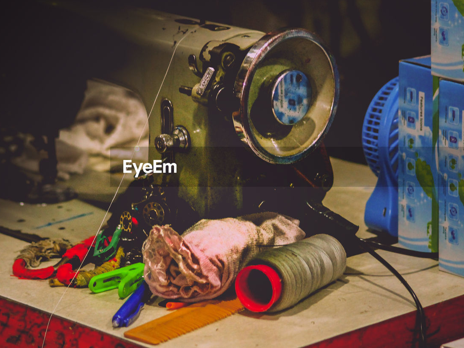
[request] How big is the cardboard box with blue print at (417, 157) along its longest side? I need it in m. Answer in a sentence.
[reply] In real life, the cardboard box with blue print at (417, 157) is about 0.222 m long.
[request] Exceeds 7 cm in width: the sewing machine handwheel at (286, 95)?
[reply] Yes
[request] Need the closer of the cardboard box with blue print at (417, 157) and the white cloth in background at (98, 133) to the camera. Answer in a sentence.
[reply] In the comparison between the cardboard box with blue print at (417, 157) and the white cloth in background at (98, 133), the closer to the camera is the cardboard box with blue print.
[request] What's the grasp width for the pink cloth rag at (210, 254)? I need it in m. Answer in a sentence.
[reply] Width-wise, the pink cloth rag at (210, 254) comes in at 0.076 m.
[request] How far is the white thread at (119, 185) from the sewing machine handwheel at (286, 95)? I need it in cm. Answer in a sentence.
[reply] In the real scene, the white thread at (119, 185) and the sewing machine handwheel at (286, 95) are separated by 23.8 cm, point to point.
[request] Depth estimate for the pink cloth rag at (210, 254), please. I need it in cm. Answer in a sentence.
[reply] The pink cloth rag at (210, 254) has a depth from the camera of 106.3 cm.
